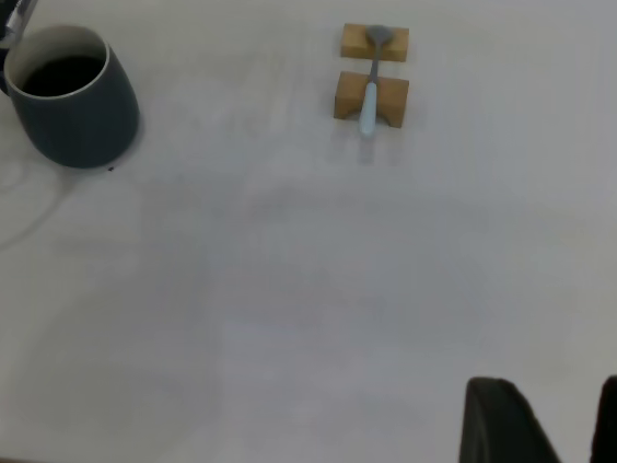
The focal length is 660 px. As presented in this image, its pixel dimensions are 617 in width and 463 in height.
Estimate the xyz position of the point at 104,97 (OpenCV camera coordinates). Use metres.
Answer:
(-0.153, -0.100, 0.500)

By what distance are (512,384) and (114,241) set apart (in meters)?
0.313

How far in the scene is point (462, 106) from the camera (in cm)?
58.7

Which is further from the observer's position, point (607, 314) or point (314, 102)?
point (314, 102)

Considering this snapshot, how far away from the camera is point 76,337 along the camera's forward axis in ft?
1.566

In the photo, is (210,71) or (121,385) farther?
(210,71)

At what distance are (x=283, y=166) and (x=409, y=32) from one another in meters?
0.188

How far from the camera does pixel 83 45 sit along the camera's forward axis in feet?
1.743

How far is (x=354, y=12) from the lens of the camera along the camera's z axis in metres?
0.637

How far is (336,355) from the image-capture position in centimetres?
47.6

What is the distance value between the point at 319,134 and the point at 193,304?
0.185m

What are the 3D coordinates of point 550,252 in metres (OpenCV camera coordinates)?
(0.186, 0.016, 0.520)

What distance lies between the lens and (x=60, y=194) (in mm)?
534

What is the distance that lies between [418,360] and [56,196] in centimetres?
31.1

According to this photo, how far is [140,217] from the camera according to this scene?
0.526 metres

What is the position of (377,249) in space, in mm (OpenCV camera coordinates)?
(54, 14, 518)

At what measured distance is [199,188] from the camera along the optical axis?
0.540m

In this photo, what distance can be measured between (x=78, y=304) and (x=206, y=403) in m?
0.123

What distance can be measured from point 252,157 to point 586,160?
10.90 inches

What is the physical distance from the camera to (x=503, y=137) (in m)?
0.572

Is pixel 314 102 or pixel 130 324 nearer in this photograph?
pixel 130 324
